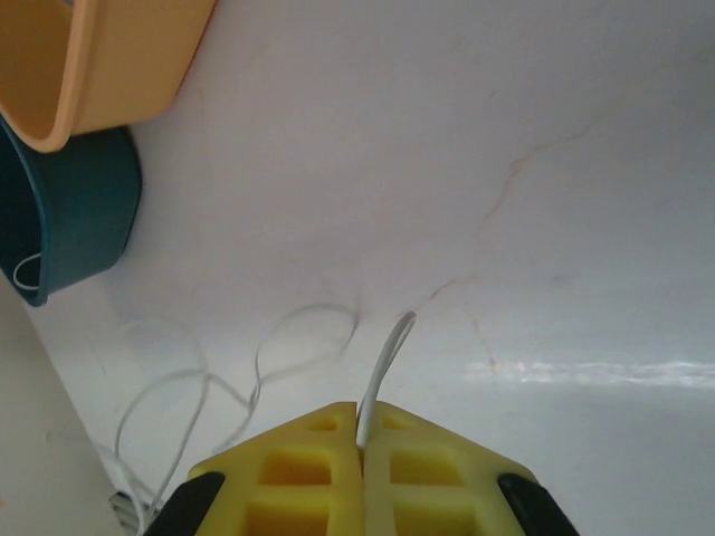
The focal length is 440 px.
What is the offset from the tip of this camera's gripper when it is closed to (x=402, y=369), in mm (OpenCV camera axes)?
(20, 13, 108)

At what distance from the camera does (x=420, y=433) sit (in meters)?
0.076

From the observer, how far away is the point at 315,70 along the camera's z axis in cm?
17.5

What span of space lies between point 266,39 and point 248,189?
0.235 feet

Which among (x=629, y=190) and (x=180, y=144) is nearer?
(x=629, y=190)

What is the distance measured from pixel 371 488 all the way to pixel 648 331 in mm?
115

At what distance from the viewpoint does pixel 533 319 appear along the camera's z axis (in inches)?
6.12

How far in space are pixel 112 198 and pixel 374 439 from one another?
10.20 inches

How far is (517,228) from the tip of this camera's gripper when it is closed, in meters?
0.089

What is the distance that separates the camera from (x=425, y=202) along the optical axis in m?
0.166

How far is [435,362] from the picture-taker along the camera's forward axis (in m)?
0.189

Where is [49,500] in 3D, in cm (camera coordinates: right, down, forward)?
(-44.4, 33.8, 63.2)

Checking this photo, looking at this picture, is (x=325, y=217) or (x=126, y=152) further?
(x=126, y=152)

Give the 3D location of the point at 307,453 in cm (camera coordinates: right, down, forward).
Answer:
(-0.8, 3.1, 7.2)

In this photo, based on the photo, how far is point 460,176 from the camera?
0.154 m

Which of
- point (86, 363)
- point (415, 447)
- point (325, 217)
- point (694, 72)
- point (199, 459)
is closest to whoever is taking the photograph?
point (415, 447)

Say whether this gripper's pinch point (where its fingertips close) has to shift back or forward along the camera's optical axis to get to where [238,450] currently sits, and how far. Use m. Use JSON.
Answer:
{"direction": "back", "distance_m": 0.023}

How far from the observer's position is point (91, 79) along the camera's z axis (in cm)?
17.1

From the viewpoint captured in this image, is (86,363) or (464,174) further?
(86,363)

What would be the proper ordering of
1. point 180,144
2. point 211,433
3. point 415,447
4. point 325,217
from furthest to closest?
point 211,433 > point 180,144 > point 325,217 > point 415,447

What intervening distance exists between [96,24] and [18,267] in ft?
0.856

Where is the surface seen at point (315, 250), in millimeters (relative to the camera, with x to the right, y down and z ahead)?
(-19, -8, 211)

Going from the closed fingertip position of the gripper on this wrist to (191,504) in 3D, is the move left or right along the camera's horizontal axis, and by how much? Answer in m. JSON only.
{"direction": "left", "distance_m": 0.023}

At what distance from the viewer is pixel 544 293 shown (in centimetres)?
15.0

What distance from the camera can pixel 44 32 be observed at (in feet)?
0.805

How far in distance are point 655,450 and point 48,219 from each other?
0.296m

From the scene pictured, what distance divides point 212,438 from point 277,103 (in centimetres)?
28.5
